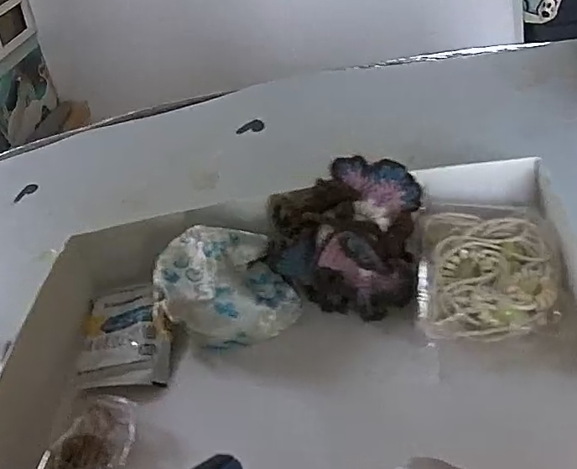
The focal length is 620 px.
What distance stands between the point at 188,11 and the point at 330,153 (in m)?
1.054

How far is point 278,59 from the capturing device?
1470 mm

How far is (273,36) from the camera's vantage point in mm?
1440

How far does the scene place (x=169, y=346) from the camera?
372 mm

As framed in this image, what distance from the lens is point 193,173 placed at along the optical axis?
556 mm

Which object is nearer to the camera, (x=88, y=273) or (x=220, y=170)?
(x=88, y=273)

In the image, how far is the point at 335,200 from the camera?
1.168 feet

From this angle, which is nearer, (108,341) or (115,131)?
(108,341)

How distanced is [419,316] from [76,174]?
0.448m

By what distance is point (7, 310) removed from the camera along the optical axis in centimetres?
47.4

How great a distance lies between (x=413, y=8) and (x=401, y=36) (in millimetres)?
75

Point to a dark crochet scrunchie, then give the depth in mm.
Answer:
(356, 246), 338 mm

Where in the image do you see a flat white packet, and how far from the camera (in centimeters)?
(124, 338), 38.2 centimeters

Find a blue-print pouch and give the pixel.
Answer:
(224, 285)

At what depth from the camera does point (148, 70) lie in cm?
151.5

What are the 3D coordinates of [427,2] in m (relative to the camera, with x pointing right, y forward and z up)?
(0.295, 1.355, 0.545)

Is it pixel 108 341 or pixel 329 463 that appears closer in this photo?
pixel 329 463

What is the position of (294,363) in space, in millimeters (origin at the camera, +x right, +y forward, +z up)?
(2, 339, -70)

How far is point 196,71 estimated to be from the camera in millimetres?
1509

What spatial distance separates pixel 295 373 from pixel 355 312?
2.06 inches
